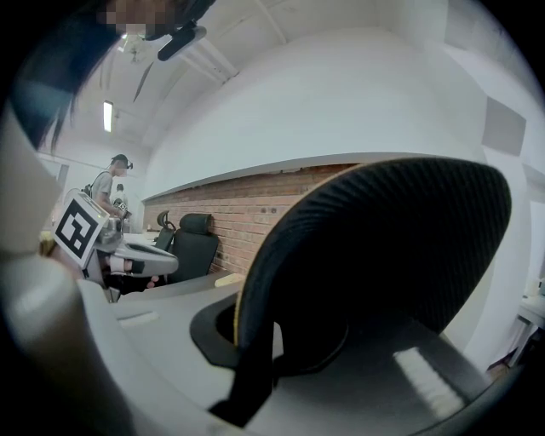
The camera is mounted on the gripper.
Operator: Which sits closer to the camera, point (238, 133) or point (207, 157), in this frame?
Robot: point (238, 133)
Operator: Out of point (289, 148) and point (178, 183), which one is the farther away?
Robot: point (178, 183)
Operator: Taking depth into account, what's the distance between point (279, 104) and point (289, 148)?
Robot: 34.5 cm
